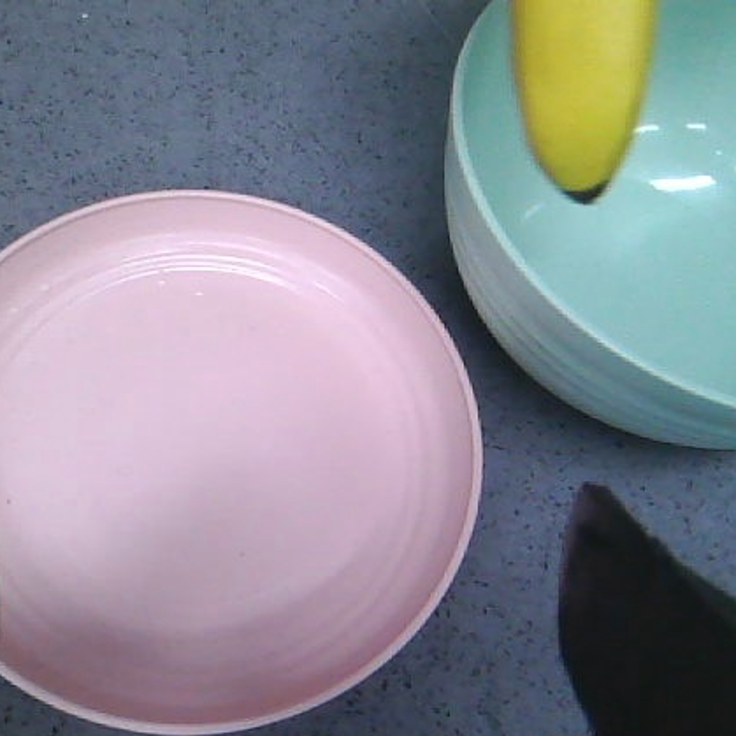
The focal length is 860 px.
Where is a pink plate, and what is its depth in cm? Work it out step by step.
Pixel: (199, 413)
Edge pixels: (48, 224), (339, 691)
Apparent size = √((339 - 48)² + (691 - 224)²) = 550 px
True size ≈ 19.4 cm
Distance = focal length × true size / apparent size = 860 × 19.4 / 550 = 30.3 cm
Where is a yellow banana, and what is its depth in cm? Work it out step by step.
Pixel: (580, 51)
Edge pixels: (520, 100), (642, 100)
Apparent size = 642 - 520 = 122 px
True size ≈ 2.9 cm
Distance = focal length × true size / apparent size = 860 × 2.9 / 122 = 20.4 cm
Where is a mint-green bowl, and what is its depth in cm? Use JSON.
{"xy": [685, 308], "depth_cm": 36.1}
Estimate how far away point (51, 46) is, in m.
0.40
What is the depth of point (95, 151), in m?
0.37
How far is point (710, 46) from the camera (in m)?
0.35
